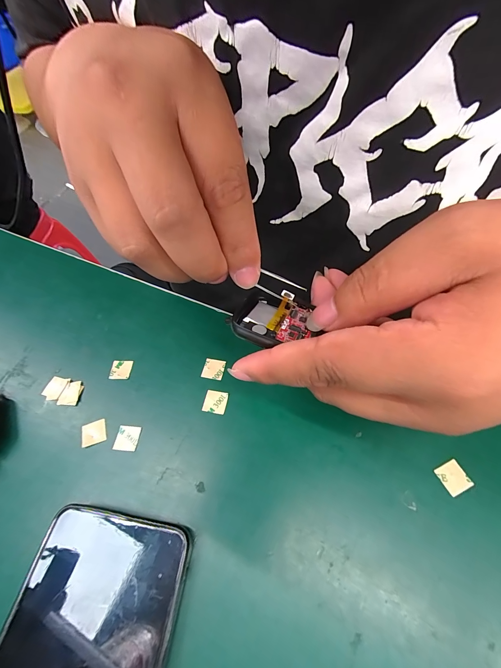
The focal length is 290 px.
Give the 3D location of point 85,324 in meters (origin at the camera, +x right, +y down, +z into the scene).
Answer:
(-0.138, -0.008, 0.240)

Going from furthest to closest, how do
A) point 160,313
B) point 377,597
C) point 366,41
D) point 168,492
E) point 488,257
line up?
point 160,313
point 168,492
point 377,597
point 366,41
point 488,257

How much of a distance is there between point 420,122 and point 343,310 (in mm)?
94

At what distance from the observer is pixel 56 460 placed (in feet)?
0.611

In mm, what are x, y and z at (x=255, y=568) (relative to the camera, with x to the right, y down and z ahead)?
(3, 123, 151)

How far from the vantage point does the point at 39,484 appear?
0.179 metres

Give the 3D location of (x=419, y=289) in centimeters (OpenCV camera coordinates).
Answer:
(6.0, -1.6, 10.3)

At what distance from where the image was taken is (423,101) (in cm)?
12.5

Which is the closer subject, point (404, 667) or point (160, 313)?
point (404, 667)

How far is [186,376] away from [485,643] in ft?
0.677

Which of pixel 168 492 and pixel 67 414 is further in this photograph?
pixel 67 414

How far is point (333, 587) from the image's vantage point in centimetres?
14.5

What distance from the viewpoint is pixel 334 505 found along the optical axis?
164 mm

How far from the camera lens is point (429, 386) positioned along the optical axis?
0.293 feet

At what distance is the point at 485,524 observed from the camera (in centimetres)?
15.5

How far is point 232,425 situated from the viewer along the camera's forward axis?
0.191m

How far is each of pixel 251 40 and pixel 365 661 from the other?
290 mm

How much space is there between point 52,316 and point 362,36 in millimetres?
275

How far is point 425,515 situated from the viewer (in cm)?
15.8

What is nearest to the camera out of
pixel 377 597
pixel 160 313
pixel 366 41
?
pixel 366 41

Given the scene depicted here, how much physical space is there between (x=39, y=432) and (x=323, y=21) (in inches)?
10.69

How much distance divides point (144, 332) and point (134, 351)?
1.9cm
